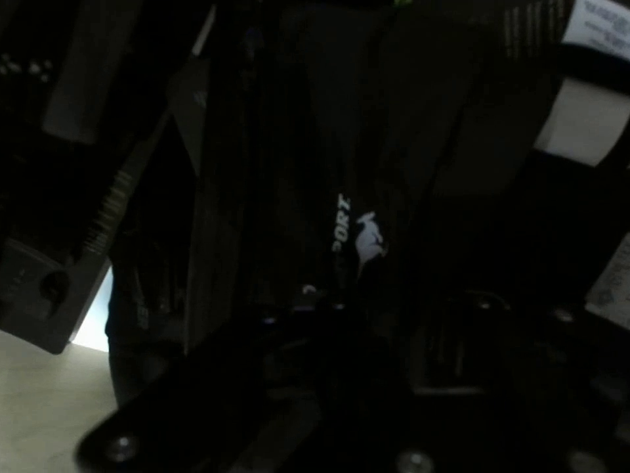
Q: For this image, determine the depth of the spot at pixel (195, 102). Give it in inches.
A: ~6.0 in
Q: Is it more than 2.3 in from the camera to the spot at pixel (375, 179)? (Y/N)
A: Y
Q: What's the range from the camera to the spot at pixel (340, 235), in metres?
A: ~0.143 m
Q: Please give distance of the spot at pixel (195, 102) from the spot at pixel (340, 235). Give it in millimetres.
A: ~64 mm
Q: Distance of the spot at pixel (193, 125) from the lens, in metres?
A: ~0.156 m
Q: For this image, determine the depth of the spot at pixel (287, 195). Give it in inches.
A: ~5.6 in
